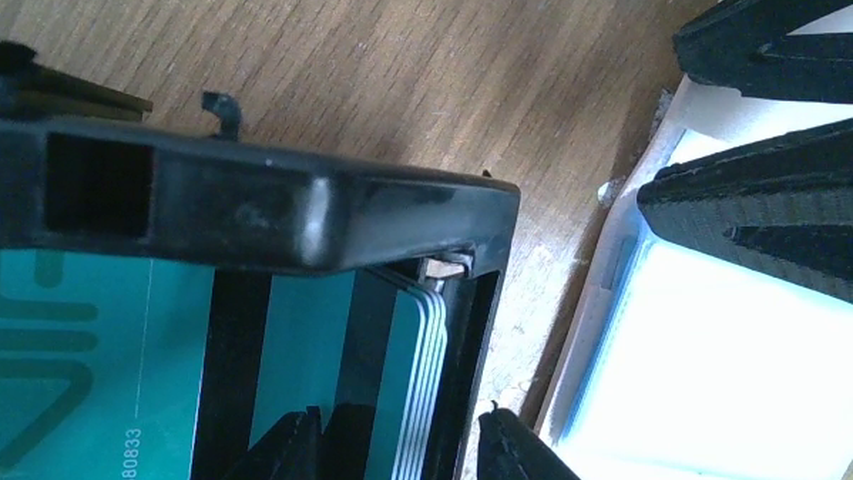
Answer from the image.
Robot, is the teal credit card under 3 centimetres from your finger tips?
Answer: no
